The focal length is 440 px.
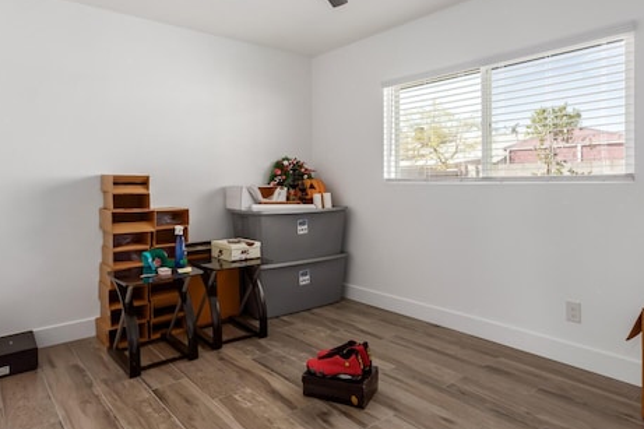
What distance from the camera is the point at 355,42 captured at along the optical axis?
13.4 feet

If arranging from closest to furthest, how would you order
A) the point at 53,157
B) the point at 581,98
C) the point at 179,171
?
the point at 581,98 < the point at 53,157 < the point at 179,171

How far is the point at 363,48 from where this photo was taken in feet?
13.1

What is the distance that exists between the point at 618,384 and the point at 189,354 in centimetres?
250

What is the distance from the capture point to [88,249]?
3270 millimetres

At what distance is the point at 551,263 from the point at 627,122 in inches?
37.1

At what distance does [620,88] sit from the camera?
2.46 metres

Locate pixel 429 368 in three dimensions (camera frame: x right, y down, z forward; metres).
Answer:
(0.65, 0.92, 2.72)

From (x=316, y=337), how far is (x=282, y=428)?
1181 mm

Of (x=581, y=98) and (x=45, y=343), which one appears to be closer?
(x=581, y=98)

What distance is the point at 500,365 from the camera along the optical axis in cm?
274

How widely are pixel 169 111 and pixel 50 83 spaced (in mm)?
856

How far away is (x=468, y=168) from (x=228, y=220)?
2.12 m

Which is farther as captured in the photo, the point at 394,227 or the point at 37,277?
the point at 394,227

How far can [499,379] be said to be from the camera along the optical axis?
2.56 m

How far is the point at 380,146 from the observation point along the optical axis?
3.92 metres

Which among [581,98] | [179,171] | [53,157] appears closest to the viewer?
[581,98]

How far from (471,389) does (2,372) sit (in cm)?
267

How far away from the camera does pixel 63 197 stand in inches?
124

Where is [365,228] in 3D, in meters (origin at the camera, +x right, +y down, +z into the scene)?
(0.40, 0.12, 4.10)

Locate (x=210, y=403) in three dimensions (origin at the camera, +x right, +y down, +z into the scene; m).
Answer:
(-0.57, 0.96, 2.33)

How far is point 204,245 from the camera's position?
3.68 meters

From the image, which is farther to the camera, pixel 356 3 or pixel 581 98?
pixel 356 3
